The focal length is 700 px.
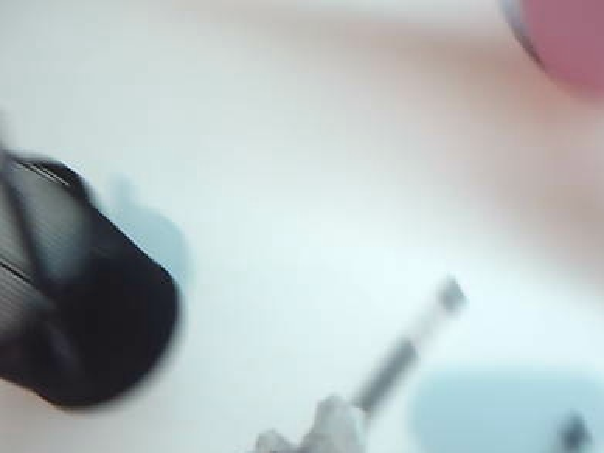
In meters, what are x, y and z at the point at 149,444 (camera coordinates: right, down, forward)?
(-0.070, 0.101, 0.339)

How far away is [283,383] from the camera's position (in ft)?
1.098

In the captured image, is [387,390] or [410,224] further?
[410,224]

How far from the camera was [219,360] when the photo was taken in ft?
1.144

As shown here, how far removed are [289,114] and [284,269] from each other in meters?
0.098

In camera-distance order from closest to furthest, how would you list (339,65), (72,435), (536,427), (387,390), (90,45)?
(536,427), (387,390), (72,435), (339,65), (90,45)

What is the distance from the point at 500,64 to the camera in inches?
15.19

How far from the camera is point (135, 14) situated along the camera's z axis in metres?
0.480

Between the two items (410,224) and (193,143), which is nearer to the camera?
(410,224)

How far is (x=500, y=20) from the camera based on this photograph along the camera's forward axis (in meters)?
0.400

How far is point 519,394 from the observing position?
0.304 m

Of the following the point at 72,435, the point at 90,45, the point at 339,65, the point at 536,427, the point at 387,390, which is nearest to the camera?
the point at 536,427

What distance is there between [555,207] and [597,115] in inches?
2.30

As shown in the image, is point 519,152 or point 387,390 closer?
point 387,390

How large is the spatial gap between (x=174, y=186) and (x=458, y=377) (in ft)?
0.625

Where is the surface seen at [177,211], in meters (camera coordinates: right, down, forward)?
(-0.068, -0.008, 0.396)

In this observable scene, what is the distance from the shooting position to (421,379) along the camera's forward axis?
318 mm

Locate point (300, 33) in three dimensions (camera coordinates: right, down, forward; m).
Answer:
(-0.001, -0.120, 0.435)

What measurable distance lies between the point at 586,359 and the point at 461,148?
12.5 cm

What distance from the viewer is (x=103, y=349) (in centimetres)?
34.2

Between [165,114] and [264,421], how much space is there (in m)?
0.198

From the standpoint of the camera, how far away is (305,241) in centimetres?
36.6

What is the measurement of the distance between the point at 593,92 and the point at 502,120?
5.0cm
